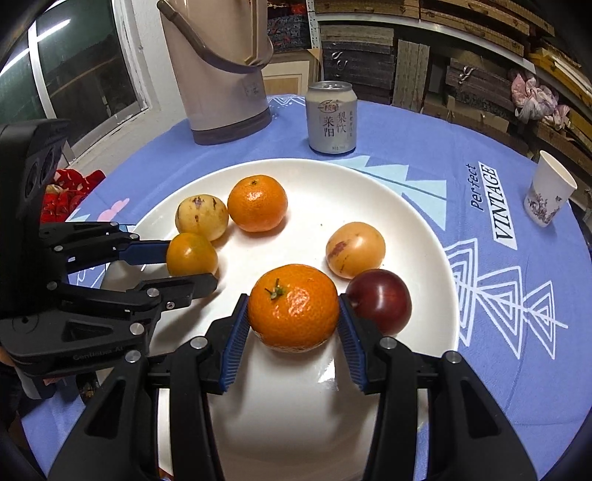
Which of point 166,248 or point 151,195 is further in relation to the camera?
point 151,195

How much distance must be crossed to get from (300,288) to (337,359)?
0.06 meters

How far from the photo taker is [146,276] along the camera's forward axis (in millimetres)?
168

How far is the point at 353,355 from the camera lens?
79 millimetres

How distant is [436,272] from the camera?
4.77 inches

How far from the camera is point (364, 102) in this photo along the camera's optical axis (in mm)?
400

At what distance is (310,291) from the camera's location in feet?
0.33

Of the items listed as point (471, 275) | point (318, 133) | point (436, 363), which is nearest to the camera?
point (436, 363)

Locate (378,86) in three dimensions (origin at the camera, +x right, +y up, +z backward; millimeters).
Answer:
(451, 825, -918)

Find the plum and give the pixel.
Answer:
[384,300]

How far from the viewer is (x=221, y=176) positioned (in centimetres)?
20.9

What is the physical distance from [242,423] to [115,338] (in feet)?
0.28

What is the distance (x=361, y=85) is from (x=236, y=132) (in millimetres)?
1022

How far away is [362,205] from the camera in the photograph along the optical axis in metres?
0.18

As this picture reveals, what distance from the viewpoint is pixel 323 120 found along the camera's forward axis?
0.24 metres

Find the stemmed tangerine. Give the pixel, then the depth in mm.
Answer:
[292,305], 97 mm

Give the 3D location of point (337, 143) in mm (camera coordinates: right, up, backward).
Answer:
(56, 125, -260)

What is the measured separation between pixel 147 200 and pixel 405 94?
1.22 meters

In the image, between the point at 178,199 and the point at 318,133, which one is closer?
the point at 178,199
